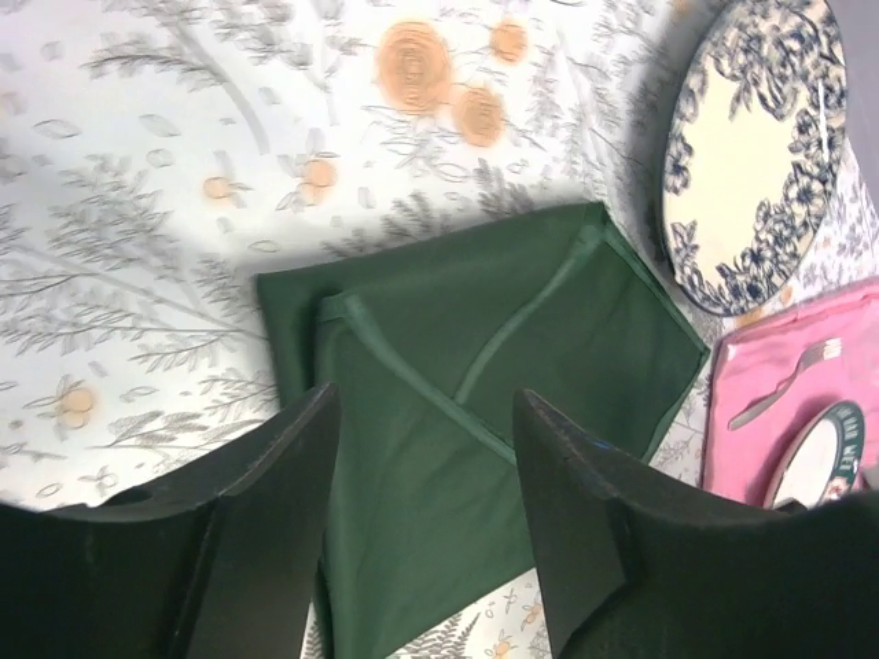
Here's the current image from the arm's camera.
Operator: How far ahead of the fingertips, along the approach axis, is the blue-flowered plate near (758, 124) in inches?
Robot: roughly 10.7 inches
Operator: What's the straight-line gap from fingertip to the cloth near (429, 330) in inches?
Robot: roughly 5.2 inches
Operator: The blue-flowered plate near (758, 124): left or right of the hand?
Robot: right
